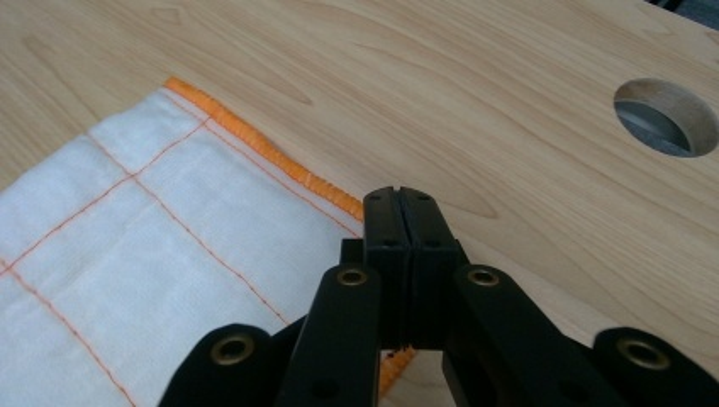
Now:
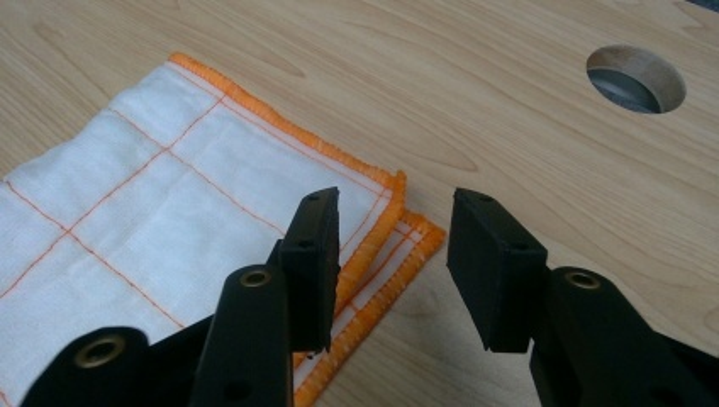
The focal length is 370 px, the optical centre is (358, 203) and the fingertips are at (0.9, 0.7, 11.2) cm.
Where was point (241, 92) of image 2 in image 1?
[228, 115]
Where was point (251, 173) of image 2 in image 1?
[223, 209]
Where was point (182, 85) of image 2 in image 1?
[165, 107]
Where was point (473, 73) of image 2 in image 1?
[494, 106]
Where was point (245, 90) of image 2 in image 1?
[233, 113]
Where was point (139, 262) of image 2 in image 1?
[86, 308]
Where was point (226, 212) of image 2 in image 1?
[190, 256]
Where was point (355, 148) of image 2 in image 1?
[359, 186]
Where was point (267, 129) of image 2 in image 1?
[250, 158]
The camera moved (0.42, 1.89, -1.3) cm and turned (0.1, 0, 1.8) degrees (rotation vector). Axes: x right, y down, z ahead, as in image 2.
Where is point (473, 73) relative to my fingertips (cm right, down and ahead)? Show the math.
In image 1: (494, 106)
Lens distortion: small
With the camera's turn undone = (494, 106) rotated by (-0.1, 0, -1.8) degrees = (491, 102)
Disparity in y = 102 - 73 = 29 px
Pixels from centre = 102 - 203 = -101 px
Depth = (focal length * move down - pixels from centre * move ahead) / disparity = (370 * 1.89 - (-101) * (-1.3)) / 29 = (699.3 - 131.3) / 29 = 568 / 29 = 19.6 cm
Right of the camera = (x - centre x) * depth / focal length = (473 - 358) * 19.6 / 370 = 6.1 cm
Down from the camera = (y - centre y) * depth / focal length = (73 - 203) * 19.6 / 370 = -6.9 cm
Offset = (right, down, depth) - fingertips = (6.1, -6.9, 19.6) - (0.9, 0.7, 11.2) = (5.2, -7.6, 8.4) cm
Between the fingers? no
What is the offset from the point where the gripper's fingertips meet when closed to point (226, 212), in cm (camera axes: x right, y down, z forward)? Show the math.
In image 1: (190, 256)
Lens distortion: small
With the camera's turn undone = (190, 256) rotated by (-0.1, 0, -1.8) degrees = (192, 262)
Disparity in y = 262 - 212 = 50 px
Pixels from centre = 262 - 203 = 59 px
Depth = (focal length * move down - pixels from centre * move ahead) / disparity = (370 * 1.89 - 59 * (-1.3)) / 50 = (699.3 - (-76.7)) / 50 = 776 / 50 = 15.5 cm
Right of the camera = (x - centre x) * depth / focal length = (226 - 358) * 15.5 / 370 = -5.5 cm
Down from the camera = (y - centre y) * depth / focal length = (212 - 203) * 15.5 / 370 = 0.4 cm
Offset = (right, down, depth) - fingertips = (-5.5, 0.4, 15.5) - (0.9, 0.7, 11.2) = (-6.4, -0.3, 4.3) cm
Between the fingers? no
